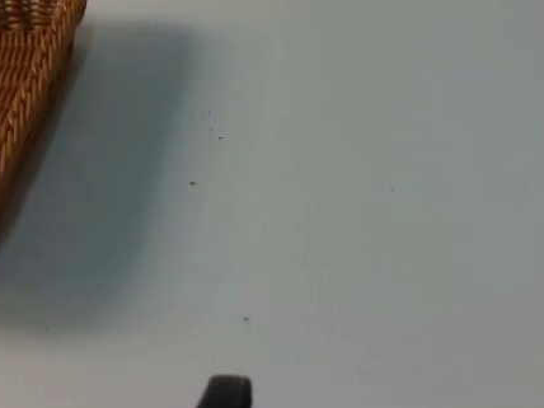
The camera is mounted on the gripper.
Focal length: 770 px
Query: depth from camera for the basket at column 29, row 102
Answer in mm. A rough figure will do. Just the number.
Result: 492
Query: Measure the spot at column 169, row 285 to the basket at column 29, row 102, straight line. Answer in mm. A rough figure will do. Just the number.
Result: 149
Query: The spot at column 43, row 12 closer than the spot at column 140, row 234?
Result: No
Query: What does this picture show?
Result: It shows a mostly bare, pale surface with a few small dark marks, part of a brown woven basket at the upper left casting a shadow, and a blurry dark tip at the bottom edge.
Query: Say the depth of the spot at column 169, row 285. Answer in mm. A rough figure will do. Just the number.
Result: 457
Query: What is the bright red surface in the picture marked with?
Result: The surface is a pale bluish grey rather than bright red, and it has a few small dark specks on it.
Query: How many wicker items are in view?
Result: There is one wicker item in view.
